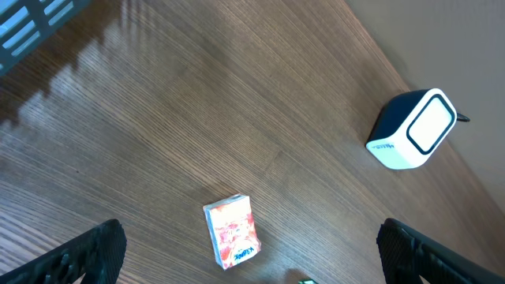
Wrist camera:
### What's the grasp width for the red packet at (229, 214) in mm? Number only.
52

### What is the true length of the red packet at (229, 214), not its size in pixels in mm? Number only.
75

